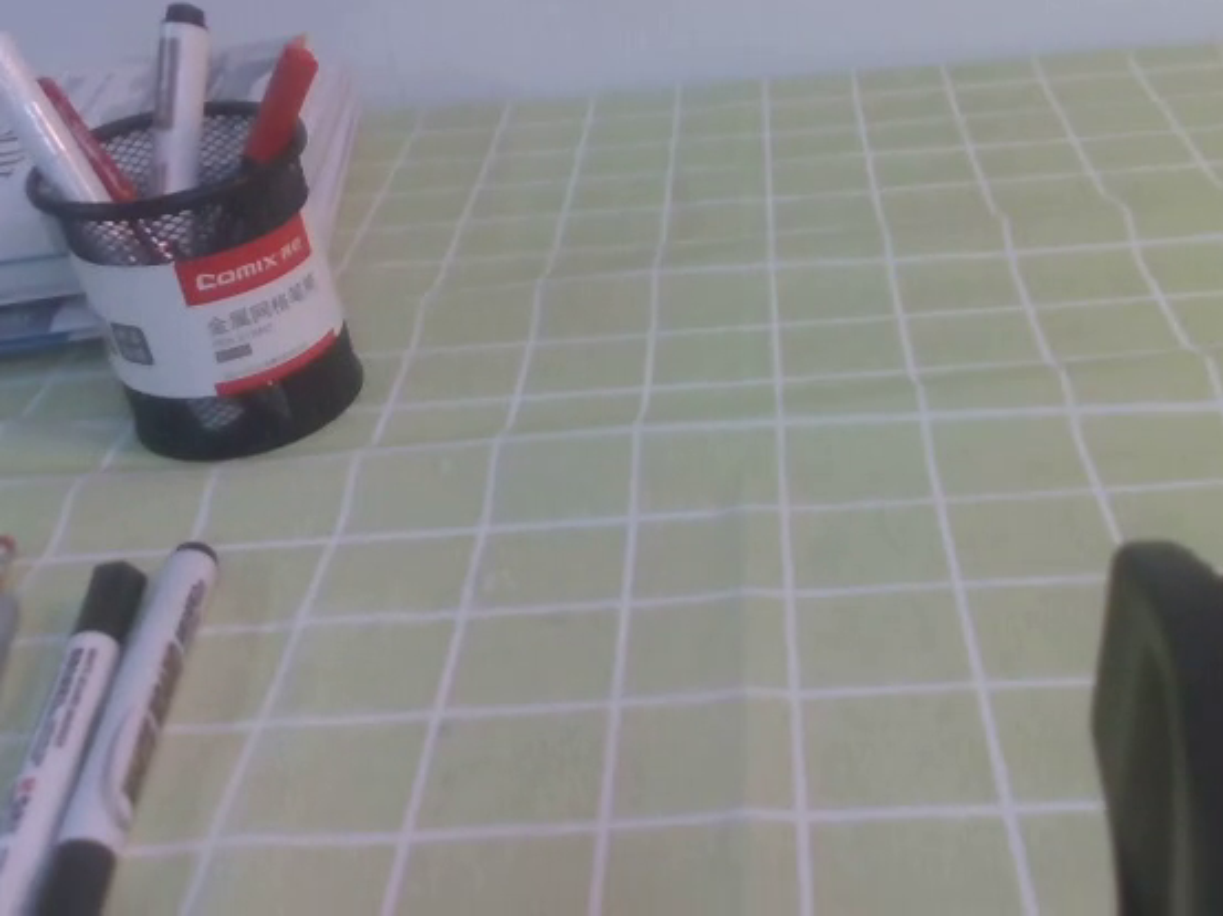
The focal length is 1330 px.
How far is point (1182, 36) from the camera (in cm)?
74.9
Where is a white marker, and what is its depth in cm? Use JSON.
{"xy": [175, 63], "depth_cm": 47.1}
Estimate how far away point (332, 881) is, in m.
0.31
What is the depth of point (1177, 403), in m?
0.45
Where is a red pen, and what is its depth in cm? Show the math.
Pixel: (279, 96)
Endpoints: (260, 164), (304, 44)
Size in pixels = sqrt((304 - 260)^2 + (164 - 44)^2) = 128 px
Physical size ≈ 4.6 cm
Depth = focal length * physical size / size in pixels = 1330 * 4.6 / 128 = 47.8 cm
